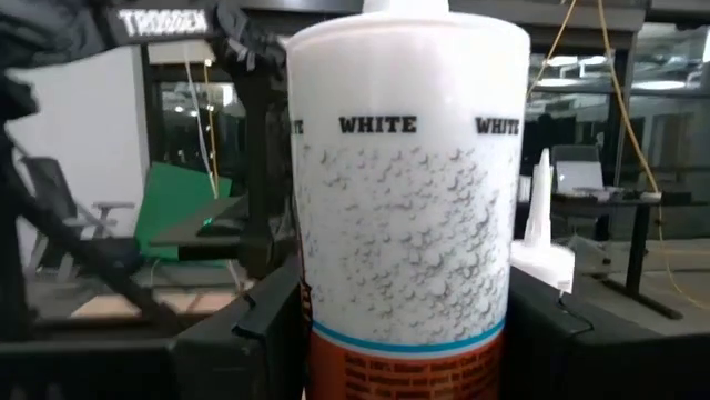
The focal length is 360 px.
[INFO] foreground pick, the point at (412,348) vs the point at (618,50): the point at (412,348)
[INFO] distant one of the point at (50,119), the point at (556,350): the point at (50,119)
[INFO] Euclidean distance the point at (412,348) to the point at (544,23): 2.67 m
[INFO] direct distance the point at (599,281)–the point at (195,197): 3.19 m
